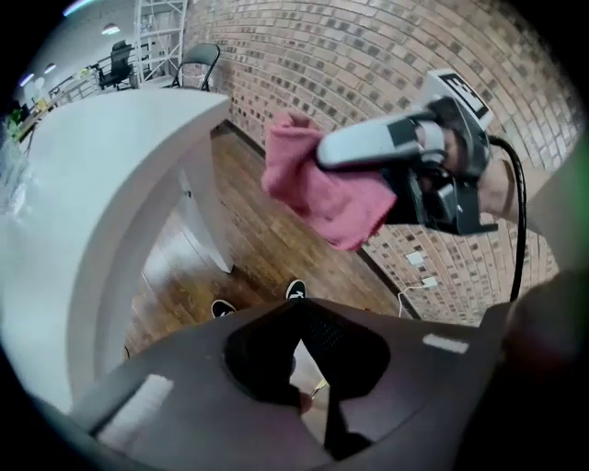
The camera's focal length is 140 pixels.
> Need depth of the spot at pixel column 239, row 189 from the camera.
90.9cm.
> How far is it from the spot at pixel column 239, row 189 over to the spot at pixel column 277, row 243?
46.2cm.
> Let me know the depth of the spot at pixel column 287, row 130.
11.1cm.
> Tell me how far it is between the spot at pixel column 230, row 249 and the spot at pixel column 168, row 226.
41.0cm.
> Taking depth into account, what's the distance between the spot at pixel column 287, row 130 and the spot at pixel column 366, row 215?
10.9cm.
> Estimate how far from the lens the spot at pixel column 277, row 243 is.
86.4cm.
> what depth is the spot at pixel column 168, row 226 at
64.7cm.
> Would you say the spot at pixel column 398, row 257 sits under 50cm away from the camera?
Nope.
